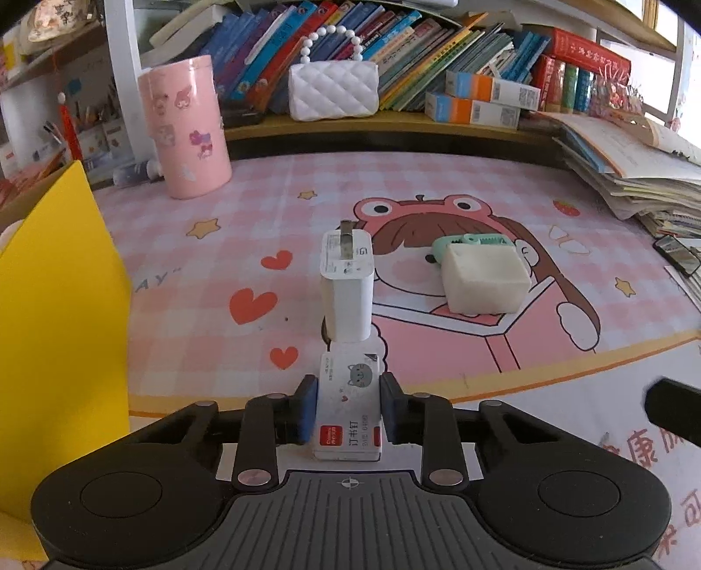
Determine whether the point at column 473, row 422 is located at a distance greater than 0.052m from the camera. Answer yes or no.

Yes.

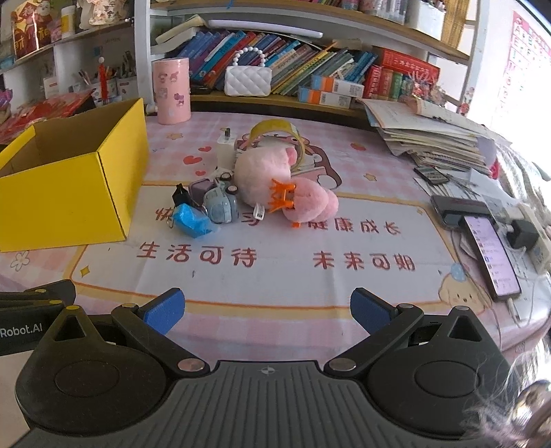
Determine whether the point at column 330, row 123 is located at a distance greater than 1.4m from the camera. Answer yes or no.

No.

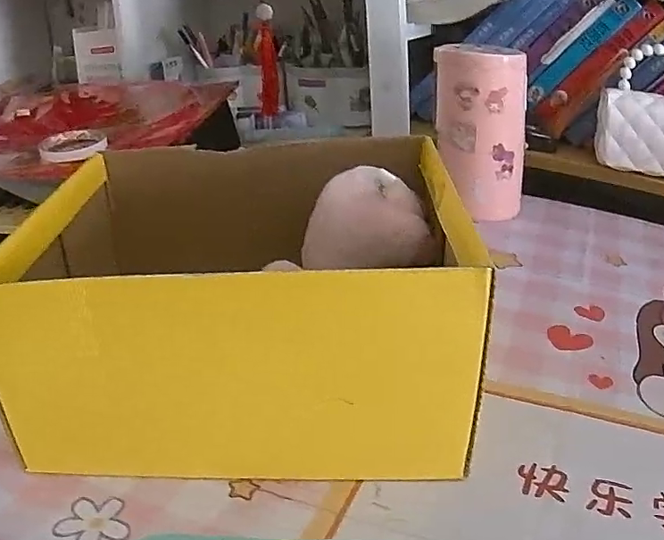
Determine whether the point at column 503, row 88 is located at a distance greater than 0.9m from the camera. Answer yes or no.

No.

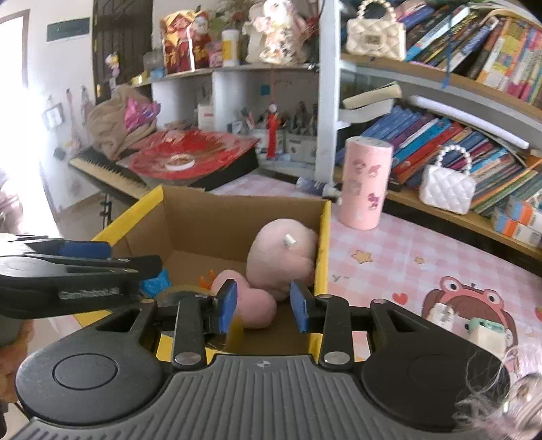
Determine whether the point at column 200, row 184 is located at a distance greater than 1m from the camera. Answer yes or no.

No.

